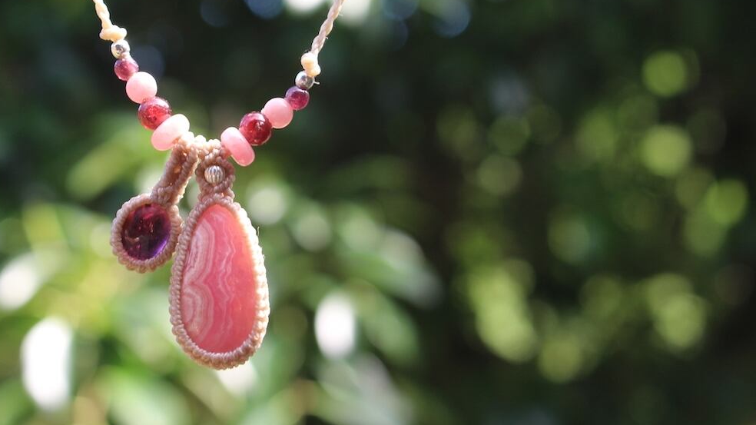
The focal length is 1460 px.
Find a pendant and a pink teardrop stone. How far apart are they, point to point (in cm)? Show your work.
Pendant: pixel (201, 257), depth ~ 27.8 cm
Pink teardrop stone: pixel (218, 283), depth ~ 27.7 cm
Gap in the image plane ~ 0.6 cm
Depth gap = 27.8 - 27.7 = 0.1 cm
Straight-line distance = sqrt(gap in the image plane**2 + depth gap**2) = sqrt(0.6**2 + 0.1**2) = 0.6 cm
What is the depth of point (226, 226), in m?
0.28
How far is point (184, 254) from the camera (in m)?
0.28
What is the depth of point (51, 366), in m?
0.35
